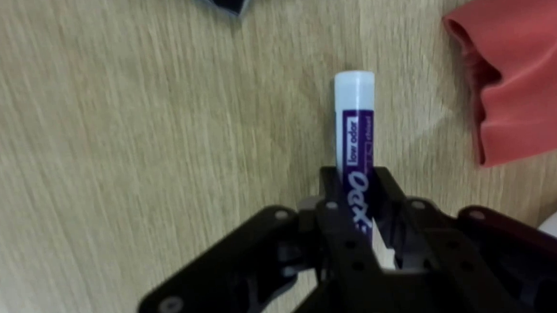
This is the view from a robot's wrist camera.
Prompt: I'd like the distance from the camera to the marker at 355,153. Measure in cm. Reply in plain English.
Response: The range from the camera to the marker at 355,153 is 15.8 centimeters.

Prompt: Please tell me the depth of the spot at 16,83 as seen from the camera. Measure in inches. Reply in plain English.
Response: The spot at 16,83 is at a depth of 5.9 inches.

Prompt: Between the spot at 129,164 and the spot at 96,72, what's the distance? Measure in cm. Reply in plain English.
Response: Between the spot at 129,164 and the spot at 96,72, the distance is 4.3 centimeters.

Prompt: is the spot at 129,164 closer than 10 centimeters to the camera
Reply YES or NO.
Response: NO

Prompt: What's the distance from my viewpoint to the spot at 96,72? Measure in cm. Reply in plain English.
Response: The camera is separated from the spot at 96,72 by 15.2 centimeters.

